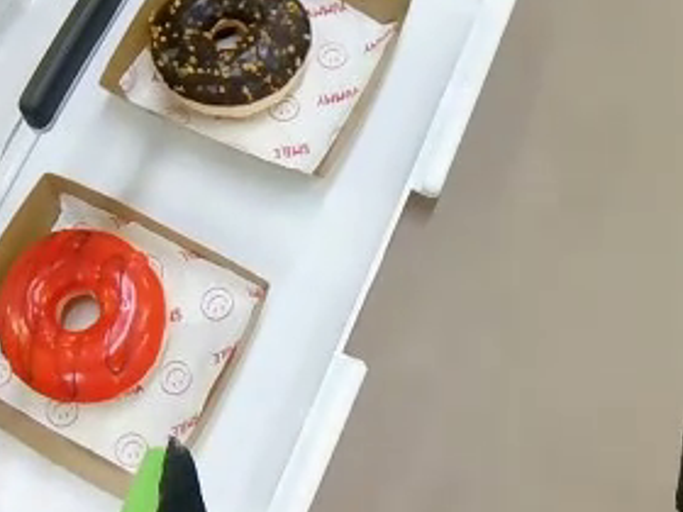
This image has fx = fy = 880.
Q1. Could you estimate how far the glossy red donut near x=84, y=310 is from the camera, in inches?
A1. It's about 18.1 in away.

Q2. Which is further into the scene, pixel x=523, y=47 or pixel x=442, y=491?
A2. Pixel x=523, y=47 is farther.

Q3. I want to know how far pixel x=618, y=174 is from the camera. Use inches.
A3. It's 20.0 in away.

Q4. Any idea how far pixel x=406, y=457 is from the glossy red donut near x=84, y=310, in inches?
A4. My estimate is 7.4 in.

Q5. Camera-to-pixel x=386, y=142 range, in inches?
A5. About 19.7 in.

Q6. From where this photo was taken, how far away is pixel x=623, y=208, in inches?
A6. Its depth is about 19.8 in.

